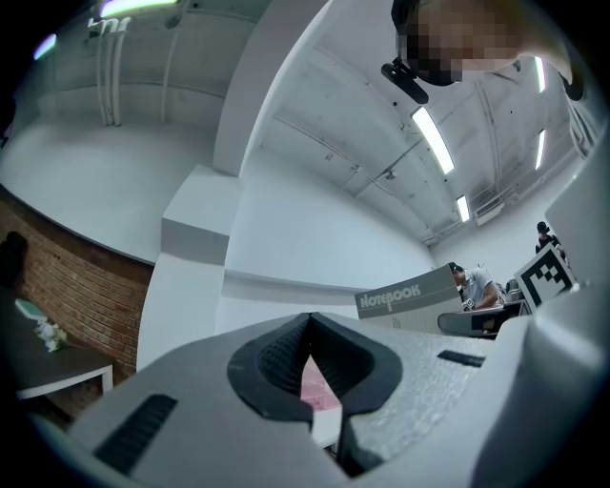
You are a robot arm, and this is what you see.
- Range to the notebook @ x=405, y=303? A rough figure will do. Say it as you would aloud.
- twenty-two centimetres
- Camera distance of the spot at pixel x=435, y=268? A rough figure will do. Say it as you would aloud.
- three hundred seventy-eight centimetres
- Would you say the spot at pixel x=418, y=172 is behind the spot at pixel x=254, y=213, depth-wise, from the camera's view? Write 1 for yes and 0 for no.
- 1
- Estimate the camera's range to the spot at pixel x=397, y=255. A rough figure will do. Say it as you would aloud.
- two hundred thirty-seven centimetres
